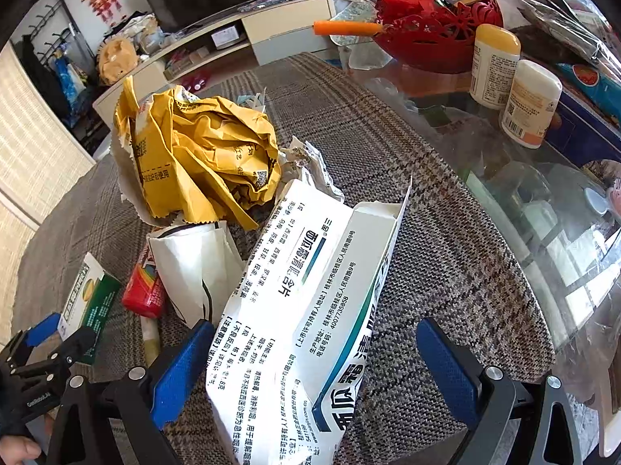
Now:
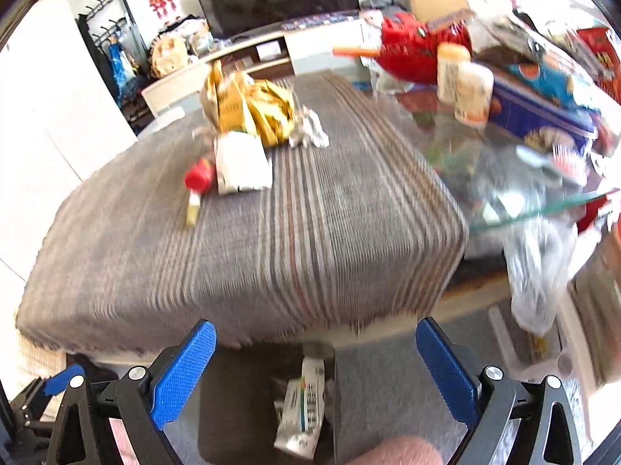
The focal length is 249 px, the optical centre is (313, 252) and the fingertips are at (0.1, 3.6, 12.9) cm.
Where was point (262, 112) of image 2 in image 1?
[216, 168]
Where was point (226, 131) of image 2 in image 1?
[161, 223]
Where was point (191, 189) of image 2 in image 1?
[140, 315]
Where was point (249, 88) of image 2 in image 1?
[189, 121]
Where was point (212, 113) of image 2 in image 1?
[132, 173]
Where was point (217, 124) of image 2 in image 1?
[144, 197]
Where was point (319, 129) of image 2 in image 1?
[327, 178]
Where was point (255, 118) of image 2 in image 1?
[203, 184]
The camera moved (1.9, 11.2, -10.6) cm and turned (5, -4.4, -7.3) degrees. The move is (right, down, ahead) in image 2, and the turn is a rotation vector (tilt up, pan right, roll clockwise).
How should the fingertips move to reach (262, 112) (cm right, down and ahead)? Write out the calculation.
Same point in image 1: (216, 168)
Lens distortion: too large to triangulate
Depth ~ 23.4 cm
Right of the camera ~ -5.5 cm
Down from the camera ~ -15.1 cm
From the fingertips = (right, down, depth) - fingertips = (-5.5, -15.1, 23.4) - (0.1, 3.6, 12.9) = (-5.6, -18.7, 10.5) cm
Between the fingers? no
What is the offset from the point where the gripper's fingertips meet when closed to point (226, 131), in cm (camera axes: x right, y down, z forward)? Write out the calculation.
Same point in image 1: (161, 223)
Lens distortion: too large to triangulate
Depth ~ 23.6 cm
Right of the camera ~ -9.4 cm
Down from the camera ~ -13.2 cm
From the fingertips = (right, down, depth) - fingertips = (-9.4, -13.2, 23.6) - (0.1, 3.6, 12.9) = (-9.5, -16.8, 10.7) cm
Between the fingers? no
